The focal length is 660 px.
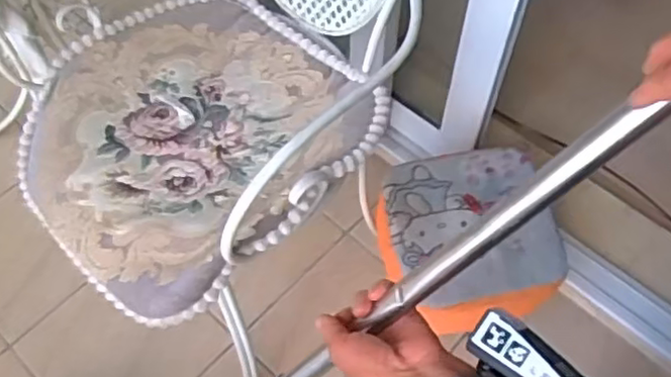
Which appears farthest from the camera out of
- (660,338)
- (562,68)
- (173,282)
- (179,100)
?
(562,68)

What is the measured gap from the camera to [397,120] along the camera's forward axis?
4.688 feet

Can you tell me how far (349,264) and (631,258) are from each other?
57.2 centimetres

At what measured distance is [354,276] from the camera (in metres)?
1.365

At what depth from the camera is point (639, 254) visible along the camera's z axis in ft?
4.443

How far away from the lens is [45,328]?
1.267 meters

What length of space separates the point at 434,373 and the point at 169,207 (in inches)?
19.45

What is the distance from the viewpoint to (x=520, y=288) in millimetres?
1044

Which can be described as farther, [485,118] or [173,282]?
[485,118]

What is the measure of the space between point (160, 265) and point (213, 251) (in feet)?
0.231

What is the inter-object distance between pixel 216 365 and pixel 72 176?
0.539m

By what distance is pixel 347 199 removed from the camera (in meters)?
1.362

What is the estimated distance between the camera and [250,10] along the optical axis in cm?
102.0

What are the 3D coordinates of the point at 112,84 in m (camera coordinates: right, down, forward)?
(-0.324, -0.151, 0.947)

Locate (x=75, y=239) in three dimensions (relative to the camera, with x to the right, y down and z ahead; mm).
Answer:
(-331, 64, 829)

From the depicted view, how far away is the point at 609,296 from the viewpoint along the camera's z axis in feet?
4.069

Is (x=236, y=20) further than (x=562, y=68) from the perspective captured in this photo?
No

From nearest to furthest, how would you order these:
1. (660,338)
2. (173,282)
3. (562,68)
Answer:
(173,282) → (660,338) → (562,68)

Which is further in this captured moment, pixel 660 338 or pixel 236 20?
pixel 660 338

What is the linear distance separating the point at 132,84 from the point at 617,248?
1001 mm

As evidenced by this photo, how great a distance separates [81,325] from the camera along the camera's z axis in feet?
4.173

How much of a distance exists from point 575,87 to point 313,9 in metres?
0.822

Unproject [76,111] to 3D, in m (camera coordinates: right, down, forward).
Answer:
(-0.365, -0.108, 0.916)
